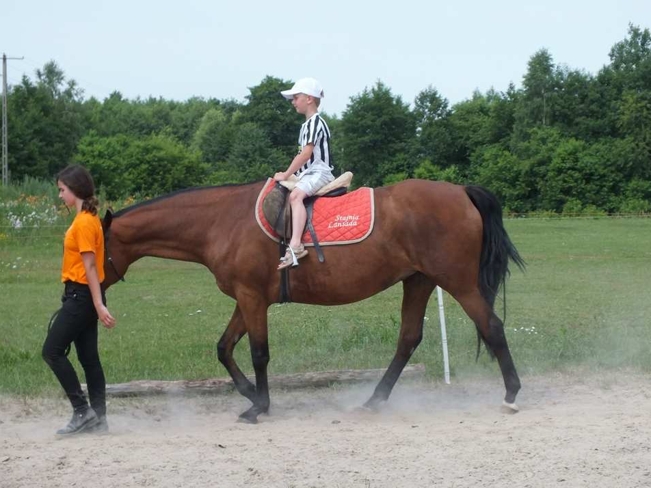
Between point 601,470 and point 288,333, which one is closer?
point 601,470

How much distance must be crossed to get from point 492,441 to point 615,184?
37.2m

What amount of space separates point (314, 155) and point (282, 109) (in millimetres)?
49163

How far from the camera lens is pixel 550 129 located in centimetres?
4408

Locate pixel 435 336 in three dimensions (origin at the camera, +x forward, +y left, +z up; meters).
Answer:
(9.29, -1.30, -1.09)

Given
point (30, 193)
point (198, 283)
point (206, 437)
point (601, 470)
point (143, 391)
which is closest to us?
point (601, 470)

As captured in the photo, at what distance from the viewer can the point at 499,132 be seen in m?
48.3

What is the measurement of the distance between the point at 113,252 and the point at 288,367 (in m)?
2.41

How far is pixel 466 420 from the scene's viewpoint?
620 centimetres

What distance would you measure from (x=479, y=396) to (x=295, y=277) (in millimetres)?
2104

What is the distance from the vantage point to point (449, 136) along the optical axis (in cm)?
4737

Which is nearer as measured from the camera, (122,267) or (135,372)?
(122,267)

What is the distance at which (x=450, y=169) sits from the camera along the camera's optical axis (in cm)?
4340

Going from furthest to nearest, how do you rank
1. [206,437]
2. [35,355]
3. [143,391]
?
[35,355] → [143,391] → [206,437]

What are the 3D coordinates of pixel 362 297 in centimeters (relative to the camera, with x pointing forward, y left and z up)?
(669, -31, -46)

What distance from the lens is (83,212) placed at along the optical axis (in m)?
5.80

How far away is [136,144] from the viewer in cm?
5223

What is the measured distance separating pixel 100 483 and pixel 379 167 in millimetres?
42327

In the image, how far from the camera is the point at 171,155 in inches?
2027

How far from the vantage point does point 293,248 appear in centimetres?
639

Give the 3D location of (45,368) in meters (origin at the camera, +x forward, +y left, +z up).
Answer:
(8.01, 2.86, -1.27)

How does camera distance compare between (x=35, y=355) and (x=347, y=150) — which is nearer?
(x=35, y=355)

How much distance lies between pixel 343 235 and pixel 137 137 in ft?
223
